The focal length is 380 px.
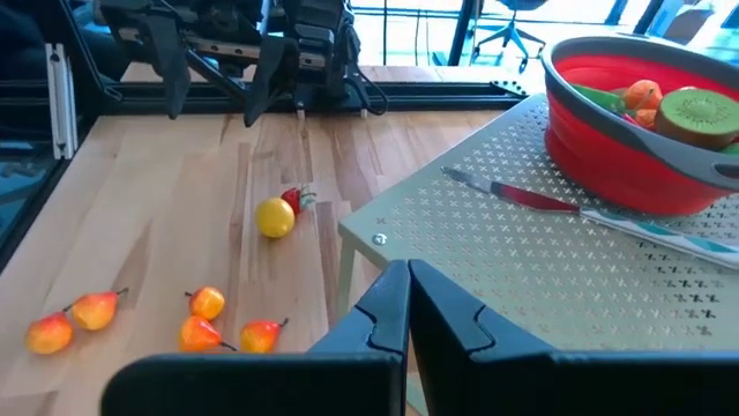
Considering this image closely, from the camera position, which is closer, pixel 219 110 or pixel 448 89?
pixel 219 110

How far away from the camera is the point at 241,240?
16.87 inches

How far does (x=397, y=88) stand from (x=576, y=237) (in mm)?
509

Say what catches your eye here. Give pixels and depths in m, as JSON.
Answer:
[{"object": "perforated grey metal stand", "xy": [543, 249], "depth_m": 0.260}]

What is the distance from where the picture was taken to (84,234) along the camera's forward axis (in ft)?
1.351

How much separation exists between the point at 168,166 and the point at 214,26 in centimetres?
25.7

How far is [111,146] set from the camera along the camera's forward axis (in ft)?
1.713

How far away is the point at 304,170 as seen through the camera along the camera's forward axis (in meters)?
0.529

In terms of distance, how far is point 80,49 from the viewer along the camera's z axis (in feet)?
1.645

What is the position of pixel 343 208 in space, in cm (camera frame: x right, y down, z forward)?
(-4.3, 0.1, 48.2)

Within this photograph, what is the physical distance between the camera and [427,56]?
2.919 m

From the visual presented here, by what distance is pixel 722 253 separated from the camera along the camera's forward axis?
0.862 feet

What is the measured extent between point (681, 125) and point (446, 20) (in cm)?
323.9

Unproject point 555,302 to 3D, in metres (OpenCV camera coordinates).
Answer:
(0.110, 0.058, 0.229)

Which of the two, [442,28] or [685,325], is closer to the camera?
[685,325]

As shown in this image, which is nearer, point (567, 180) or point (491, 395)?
point (491, 395)

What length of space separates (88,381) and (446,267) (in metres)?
0.310

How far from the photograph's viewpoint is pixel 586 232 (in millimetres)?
275
